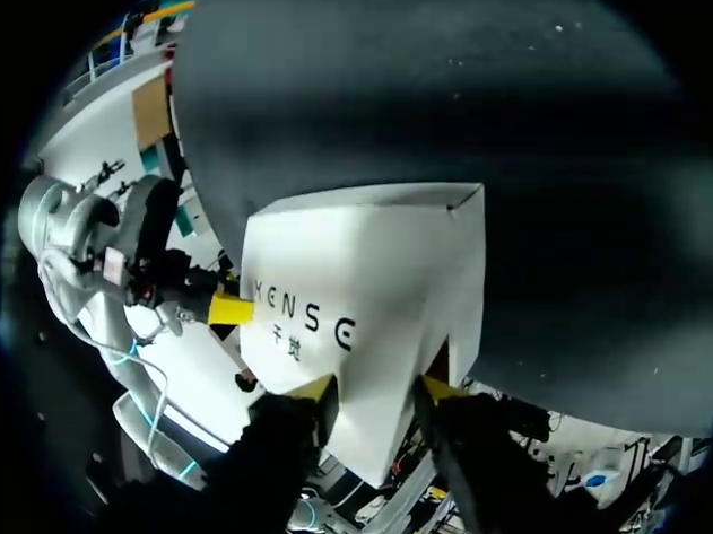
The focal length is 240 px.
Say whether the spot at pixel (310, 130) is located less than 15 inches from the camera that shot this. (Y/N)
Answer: Y
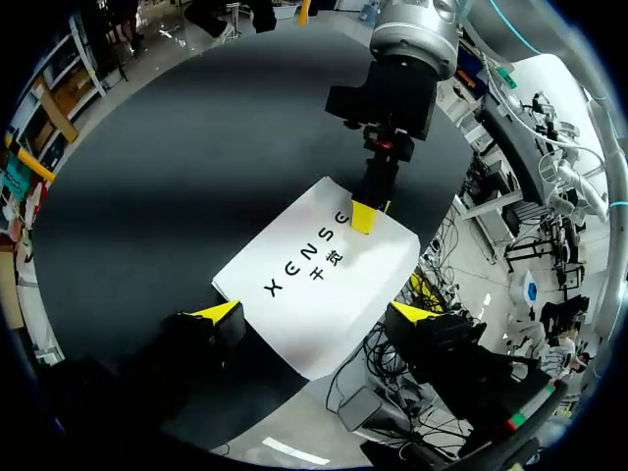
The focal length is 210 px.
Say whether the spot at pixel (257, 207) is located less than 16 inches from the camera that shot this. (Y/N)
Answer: Y
